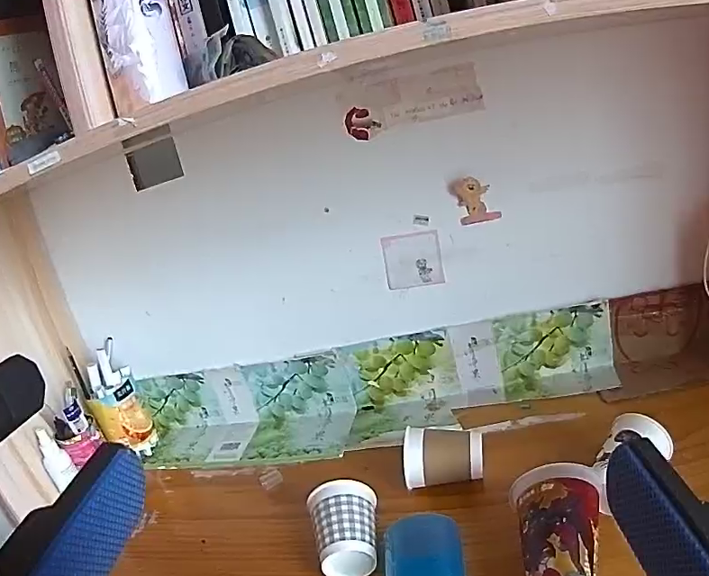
From where the picture was taken, the spot at 648,526 is about 9 centimeters away.
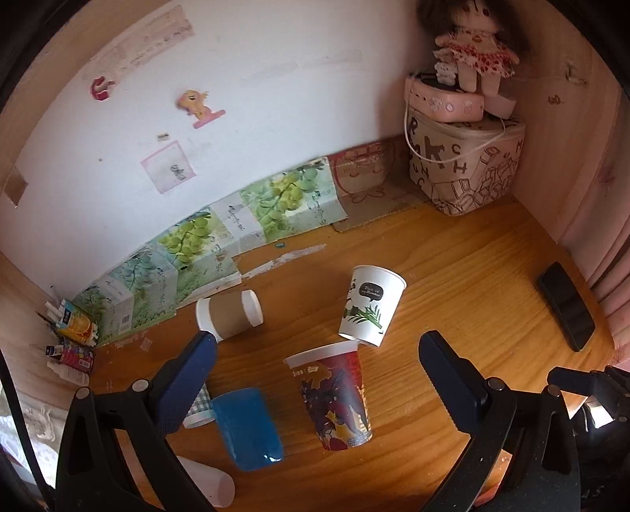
From where the picture was taken, the spot at 150,129 is about 24 centimeters away.
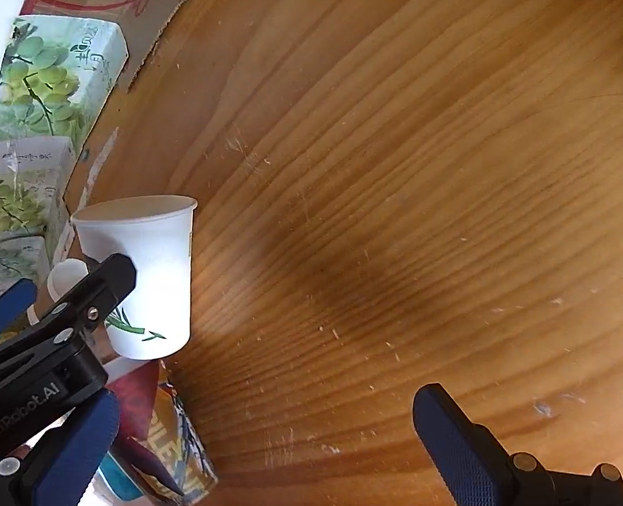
From where the picture was taken, the spot at 362,160 is about 14 centimeters away.
